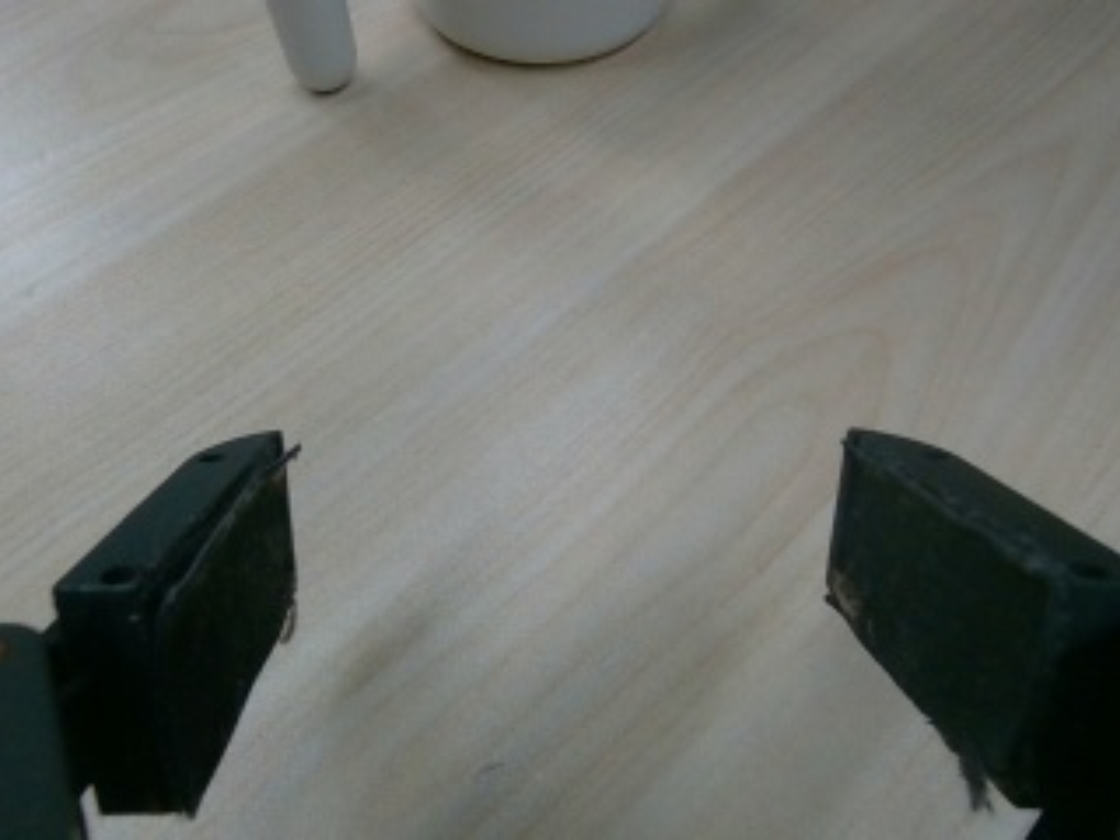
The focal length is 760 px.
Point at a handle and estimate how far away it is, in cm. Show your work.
Pixel: (313, 43)
Edge pixels: (281, 47), (355, 47)
Apparent size = 355 − 281 = 74 px
Physical size ≈ 1.7 cm
Depth = focal length × physical size / apparent size = 760 × 1.7 / 74 = 17.5 cm
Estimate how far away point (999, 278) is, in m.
0.156
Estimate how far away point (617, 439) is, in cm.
14.0
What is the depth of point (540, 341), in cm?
15.2
